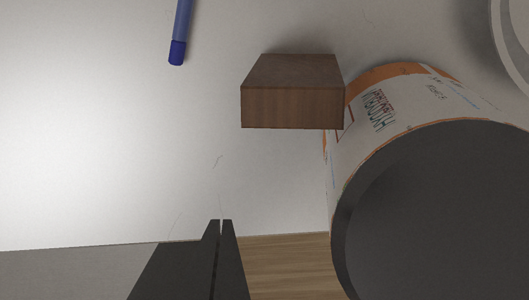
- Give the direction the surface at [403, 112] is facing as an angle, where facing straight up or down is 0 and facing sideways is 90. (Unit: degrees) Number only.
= 90
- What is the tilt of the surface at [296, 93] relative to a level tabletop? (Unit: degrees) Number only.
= 0
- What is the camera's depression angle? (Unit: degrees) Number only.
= 71
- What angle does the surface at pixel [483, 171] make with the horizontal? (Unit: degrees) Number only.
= 0
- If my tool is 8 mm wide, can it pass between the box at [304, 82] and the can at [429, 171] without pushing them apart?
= No.
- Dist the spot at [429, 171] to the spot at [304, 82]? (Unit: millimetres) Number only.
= 55
